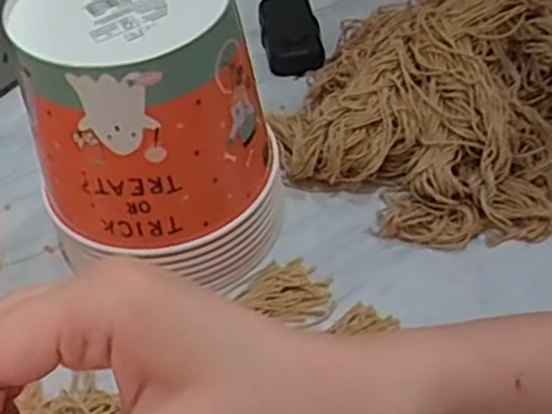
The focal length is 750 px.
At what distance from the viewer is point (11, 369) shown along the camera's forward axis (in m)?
0.21

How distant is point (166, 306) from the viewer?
0.686 ft

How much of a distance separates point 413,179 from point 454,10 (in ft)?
0.45

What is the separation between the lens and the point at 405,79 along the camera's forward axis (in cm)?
56.4

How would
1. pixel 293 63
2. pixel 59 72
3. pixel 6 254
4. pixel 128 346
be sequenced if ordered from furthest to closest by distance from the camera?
1. pixel 293 63
2. pixel 6 254
3. pixel 59 72
4. pixel 128 346

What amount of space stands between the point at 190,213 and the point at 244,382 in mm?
266

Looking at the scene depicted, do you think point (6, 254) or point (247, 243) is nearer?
point (247, 243)

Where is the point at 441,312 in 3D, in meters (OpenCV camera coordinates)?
(0.112, 0.071, 0.501)

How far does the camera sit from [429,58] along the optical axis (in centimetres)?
55.8

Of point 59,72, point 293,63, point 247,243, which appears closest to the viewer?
point 59,72

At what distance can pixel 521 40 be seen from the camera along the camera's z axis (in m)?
0.57

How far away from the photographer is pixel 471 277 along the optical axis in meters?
0.51

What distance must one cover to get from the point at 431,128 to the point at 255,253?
159 mm

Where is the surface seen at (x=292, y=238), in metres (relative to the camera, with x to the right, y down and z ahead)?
(0.012, 0.023, 0.550)

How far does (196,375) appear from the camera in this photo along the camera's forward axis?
0.21m

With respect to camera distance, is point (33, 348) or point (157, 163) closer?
point (33, 348)

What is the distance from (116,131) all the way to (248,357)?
23.4 centimetres

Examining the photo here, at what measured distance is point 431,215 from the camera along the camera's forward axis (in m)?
0.54

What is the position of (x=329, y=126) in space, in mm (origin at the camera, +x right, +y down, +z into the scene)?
(40, -60, 559)

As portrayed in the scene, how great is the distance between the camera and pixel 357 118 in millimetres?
557

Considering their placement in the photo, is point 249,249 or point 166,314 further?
point 249,249

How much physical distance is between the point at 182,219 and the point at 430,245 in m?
0.18

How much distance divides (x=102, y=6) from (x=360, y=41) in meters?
0.26
